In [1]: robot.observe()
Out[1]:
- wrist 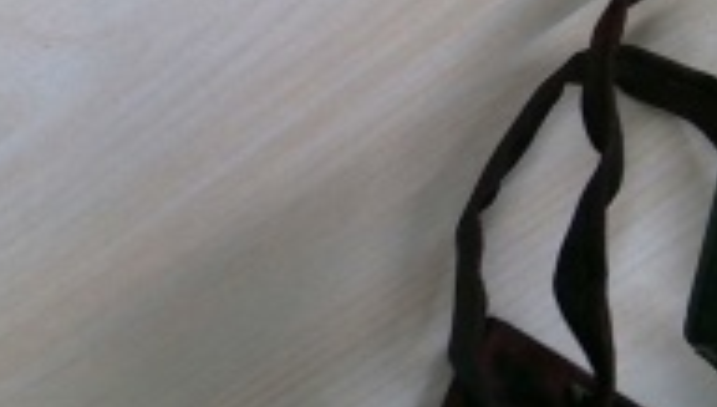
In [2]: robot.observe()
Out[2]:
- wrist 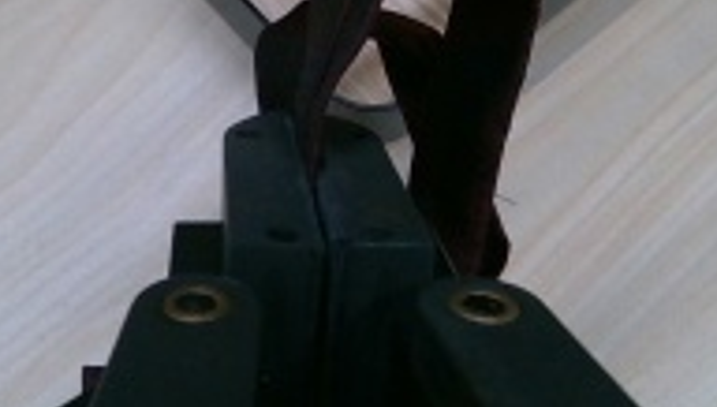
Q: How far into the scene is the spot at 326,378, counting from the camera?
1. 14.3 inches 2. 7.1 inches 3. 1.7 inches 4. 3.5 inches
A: 4
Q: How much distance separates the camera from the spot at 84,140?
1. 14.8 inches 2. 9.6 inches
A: 2
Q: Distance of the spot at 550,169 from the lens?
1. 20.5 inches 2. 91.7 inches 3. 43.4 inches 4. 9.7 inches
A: 4
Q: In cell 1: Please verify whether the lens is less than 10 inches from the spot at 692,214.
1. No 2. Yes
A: 2
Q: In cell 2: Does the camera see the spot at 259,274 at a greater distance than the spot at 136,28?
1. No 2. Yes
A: 1
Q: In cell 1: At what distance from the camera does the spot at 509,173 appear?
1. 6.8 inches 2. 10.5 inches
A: 1
